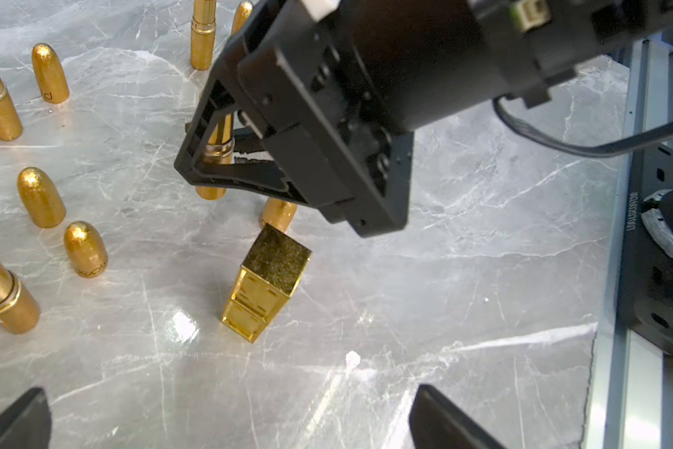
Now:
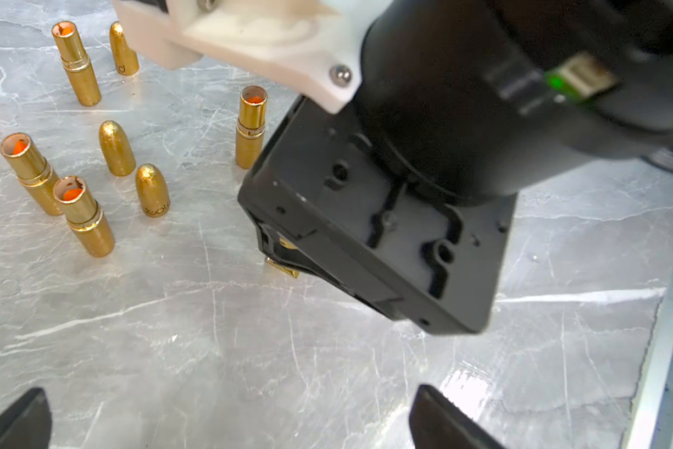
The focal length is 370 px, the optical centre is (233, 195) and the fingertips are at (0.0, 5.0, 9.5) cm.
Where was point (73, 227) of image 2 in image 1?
out of view
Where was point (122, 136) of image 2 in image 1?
[47, 184]
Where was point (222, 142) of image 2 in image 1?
[167, 183]
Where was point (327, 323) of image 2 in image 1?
[289, 392]
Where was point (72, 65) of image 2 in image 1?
out of view
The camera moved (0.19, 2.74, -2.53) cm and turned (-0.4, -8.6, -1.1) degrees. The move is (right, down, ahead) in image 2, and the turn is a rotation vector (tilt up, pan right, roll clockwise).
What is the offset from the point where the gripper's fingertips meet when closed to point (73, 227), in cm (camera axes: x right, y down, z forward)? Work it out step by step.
Match in image 1: out of view, so can't triangulate
Depth by eye ~ 20.0 cm
Right of the camera = (x - centre x) * depth / focal length = (73 - 233) * 20.0 / 370 = -8.6 cm
Down from the camera = (y - centre y) * depth / focal length = (227 - 195) * 20.0 / 370 = 1.7 cm
Offset = (right, down, depth) - fingertips = (-8.6, 1.7, 20.0) - (0.0, 5.0, 9.5) = (-8.6, -3.3, 10.5) cm
Would closing now pinch that exact spot? no
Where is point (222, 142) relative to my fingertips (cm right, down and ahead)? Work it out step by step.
Match in image 1: (167, 183)
Lens distortion: small, but non-square pixels can throw off triangulation
Depth by eye ~ 28.0 cm
Right of the camera ~ -0.8 cm
Down from the camera ~ -3.7 cm
Offset = (right, down, depth) - fingertips = (-0.8, -3.7, 28.0) - (0.0, 5.0, 9.5) = (-0.8, -8.7, 18.5) cm
Would closing now pinch that exact spot? no
